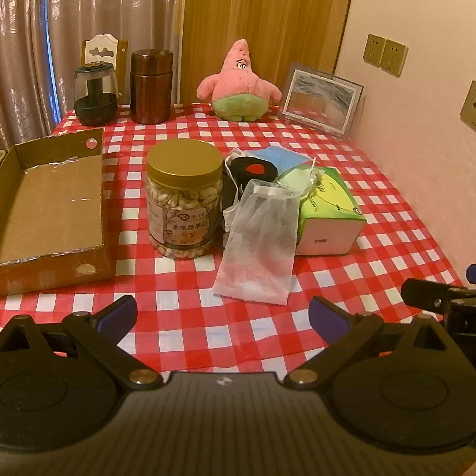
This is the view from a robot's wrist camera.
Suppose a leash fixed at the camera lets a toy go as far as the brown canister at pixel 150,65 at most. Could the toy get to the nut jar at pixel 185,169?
yes
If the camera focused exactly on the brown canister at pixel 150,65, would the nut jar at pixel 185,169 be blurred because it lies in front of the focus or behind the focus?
in front of the focus
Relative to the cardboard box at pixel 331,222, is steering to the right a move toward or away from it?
toward
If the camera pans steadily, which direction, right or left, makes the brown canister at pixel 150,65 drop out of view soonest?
right
